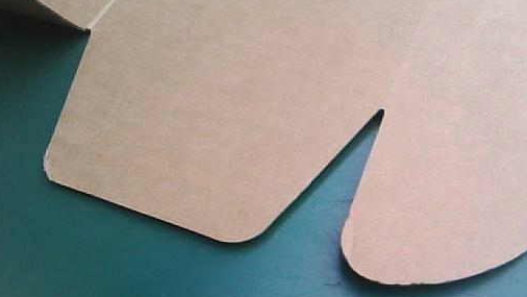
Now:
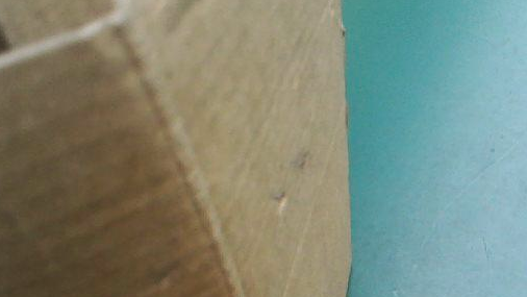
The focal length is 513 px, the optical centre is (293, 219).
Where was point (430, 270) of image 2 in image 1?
out of view
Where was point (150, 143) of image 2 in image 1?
out of view
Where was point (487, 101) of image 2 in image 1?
out of view
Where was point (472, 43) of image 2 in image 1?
out of view
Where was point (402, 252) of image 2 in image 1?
out of view
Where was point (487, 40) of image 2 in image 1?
out of view
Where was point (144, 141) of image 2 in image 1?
out of view
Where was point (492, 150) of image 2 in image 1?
out of view
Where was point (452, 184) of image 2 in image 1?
out of view
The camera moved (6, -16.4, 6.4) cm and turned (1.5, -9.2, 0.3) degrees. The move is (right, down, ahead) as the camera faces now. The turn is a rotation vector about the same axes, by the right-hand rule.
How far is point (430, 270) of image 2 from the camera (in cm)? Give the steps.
Match in image 1: out of view, so can't triangulate
Estimated depth ≈ 24.5 cm
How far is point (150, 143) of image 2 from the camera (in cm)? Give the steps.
Match in image 1: out of view, so can't triangulate
Estimated depth ≈ 7.1 cm
